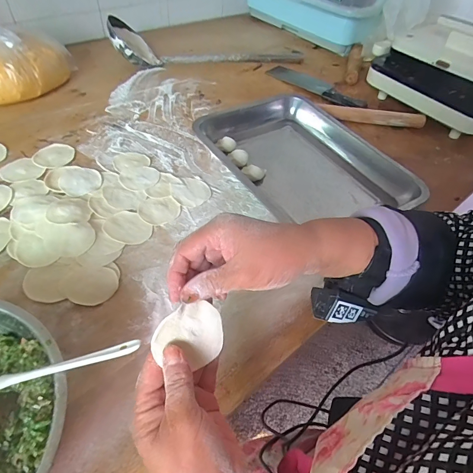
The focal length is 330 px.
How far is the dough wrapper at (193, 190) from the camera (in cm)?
53.1
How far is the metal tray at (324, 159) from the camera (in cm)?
58.4
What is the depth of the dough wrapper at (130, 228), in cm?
46.4
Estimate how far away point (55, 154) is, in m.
0.56
